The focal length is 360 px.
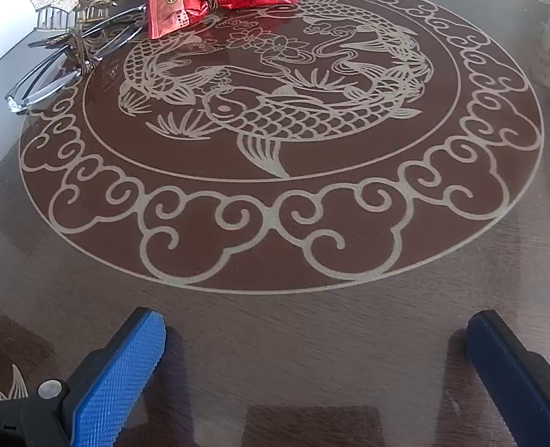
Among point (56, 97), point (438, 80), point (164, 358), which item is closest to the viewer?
point (164, 358)

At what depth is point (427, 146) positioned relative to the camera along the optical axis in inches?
6.21

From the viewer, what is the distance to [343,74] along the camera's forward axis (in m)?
0.195

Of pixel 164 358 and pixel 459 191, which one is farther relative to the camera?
pixel 459 191

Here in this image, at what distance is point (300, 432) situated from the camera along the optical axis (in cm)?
9.8

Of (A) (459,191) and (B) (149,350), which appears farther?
(A) (459,191)

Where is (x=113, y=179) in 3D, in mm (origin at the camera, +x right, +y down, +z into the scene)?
(-79, -21, 163)

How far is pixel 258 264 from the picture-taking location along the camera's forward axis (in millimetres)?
132

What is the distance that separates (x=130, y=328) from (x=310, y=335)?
0.058m

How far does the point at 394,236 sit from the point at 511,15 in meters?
0.306

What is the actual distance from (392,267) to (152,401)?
9.7 centimetres

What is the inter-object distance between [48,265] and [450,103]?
0.221 m

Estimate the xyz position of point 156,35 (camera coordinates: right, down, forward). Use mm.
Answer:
(-96, -144, 242)

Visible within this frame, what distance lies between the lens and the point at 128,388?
0.285 feet

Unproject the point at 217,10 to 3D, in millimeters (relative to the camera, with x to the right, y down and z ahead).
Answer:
(-53, -180, 267)

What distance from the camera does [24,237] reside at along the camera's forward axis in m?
0.150

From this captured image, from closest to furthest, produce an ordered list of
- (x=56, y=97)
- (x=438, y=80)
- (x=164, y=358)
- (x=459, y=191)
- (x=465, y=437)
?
(x=465, y=437) → (x=164, y=358) → (x=459, y=191) → (x=438, y=80) → (x=56, y=97)

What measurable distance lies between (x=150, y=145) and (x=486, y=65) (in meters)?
0.220

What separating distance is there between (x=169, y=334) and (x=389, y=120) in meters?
0.141

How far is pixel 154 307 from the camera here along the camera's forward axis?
125 mm

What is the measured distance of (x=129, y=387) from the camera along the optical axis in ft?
0.287

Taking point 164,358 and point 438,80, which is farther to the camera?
point 438,80

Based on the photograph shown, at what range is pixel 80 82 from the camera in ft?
0.740
